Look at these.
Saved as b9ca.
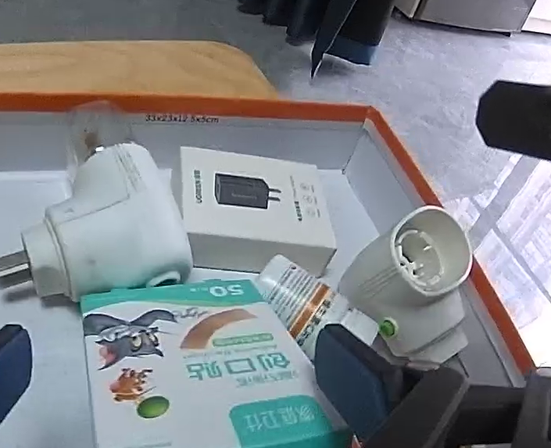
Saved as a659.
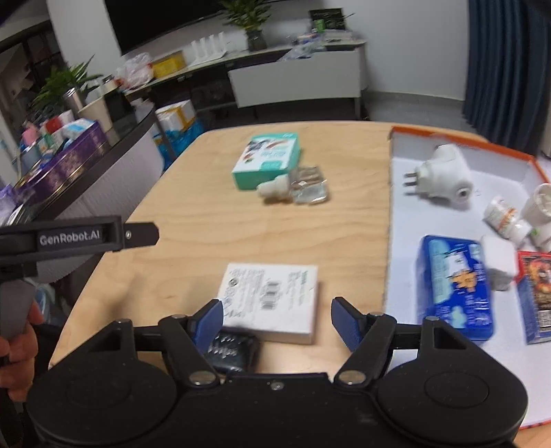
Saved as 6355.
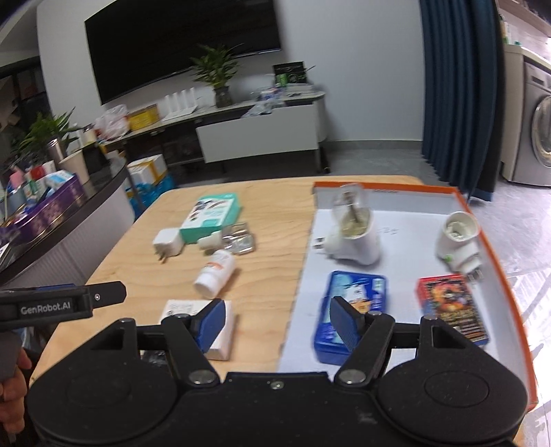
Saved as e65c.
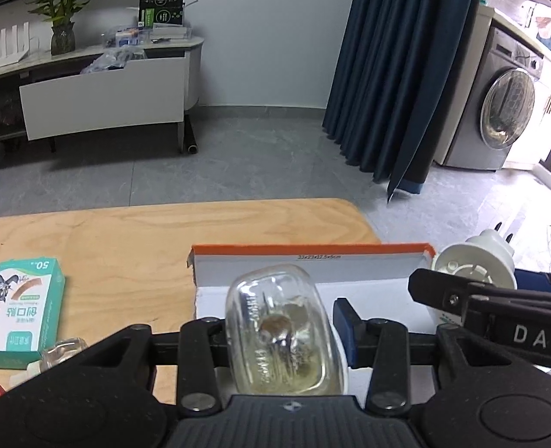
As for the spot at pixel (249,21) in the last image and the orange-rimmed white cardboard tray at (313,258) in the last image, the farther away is the spot at pixel (249,21) in the last image.
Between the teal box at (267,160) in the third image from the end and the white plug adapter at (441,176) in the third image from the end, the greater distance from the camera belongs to the teal box.
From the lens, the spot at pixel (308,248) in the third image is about 34.0 cm away.
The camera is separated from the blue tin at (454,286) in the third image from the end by 15.2 cm.
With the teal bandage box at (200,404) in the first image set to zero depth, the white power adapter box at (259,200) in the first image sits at 12.6 cm.
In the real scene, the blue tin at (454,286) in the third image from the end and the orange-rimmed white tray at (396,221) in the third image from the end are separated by 10.8 cm, point to point.
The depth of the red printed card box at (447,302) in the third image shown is 20.9 cm.
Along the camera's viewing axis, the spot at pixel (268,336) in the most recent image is 11.6 cm out.
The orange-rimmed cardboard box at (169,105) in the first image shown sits 28.6 cm from the camera.
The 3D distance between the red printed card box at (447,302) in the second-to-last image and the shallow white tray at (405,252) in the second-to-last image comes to 10.4 cm.
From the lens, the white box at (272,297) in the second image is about 18.9 cm away.
